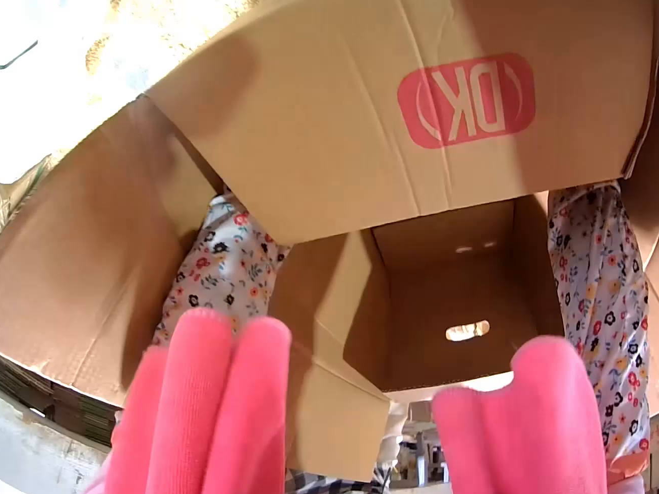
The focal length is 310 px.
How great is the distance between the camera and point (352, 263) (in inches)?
20.87

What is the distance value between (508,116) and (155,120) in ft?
0.686

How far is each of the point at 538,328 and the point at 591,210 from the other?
0.412 m

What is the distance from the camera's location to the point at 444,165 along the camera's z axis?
0.166m

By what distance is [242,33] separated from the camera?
0.357 ft

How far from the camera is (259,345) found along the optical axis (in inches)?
5.18

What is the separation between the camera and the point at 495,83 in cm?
11.9

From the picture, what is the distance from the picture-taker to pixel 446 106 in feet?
0.446

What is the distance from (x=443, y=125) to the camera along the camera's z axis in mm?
145

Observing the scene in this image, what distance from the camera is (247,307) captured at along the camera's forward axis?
25.7 centimetres

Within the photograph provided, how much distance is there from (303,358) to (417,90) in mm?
337

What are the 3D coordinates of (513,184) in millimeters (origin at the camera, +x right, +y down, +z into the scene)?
(115, -40, 167)

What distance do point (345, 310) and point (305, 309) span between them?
9.6 centimetres

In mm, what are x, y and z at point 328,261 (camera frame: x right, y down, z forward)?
(-1, 23, 475)

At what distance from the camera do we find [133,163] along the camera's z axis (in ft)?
0.517

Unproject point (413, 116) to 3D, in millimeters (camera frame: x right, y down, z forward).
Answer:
(42, -66, 143)
